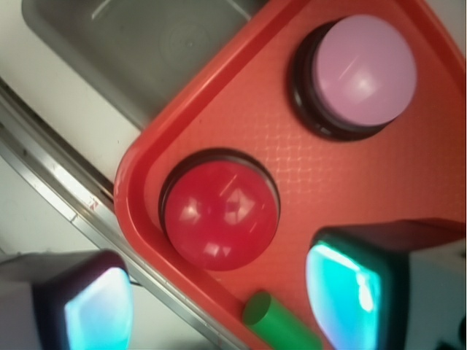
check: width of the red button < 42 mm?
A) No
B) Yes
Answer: A)
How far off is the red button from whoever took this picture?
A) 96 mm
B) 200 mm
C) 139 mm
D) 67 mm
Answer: C)
